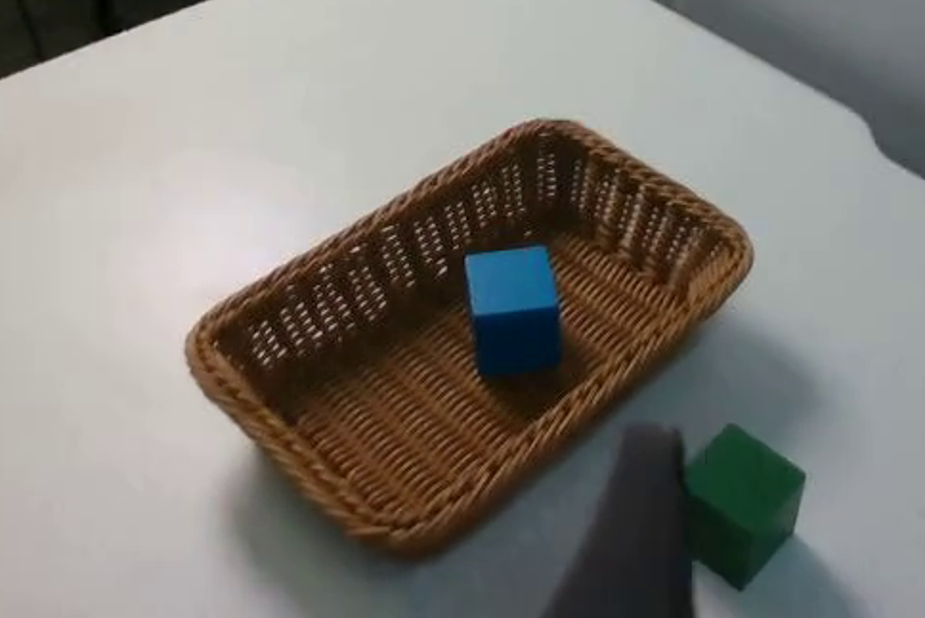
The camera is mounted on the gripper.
**Always grabbing the rightmost remaining item in view, which of the blue cube at (515, 301) or the green cube at (744, 488) gets picked second?**
The blue cube

**In the camera image, is it false that the green cube at (744, 488) isn't on the blue cube at (515, 301)'s left?**
No

**Reading the picture downward from its upper edge, which comes last, the blue cube at (515, 301) or the green cube at (744, 488)?**
The green cube

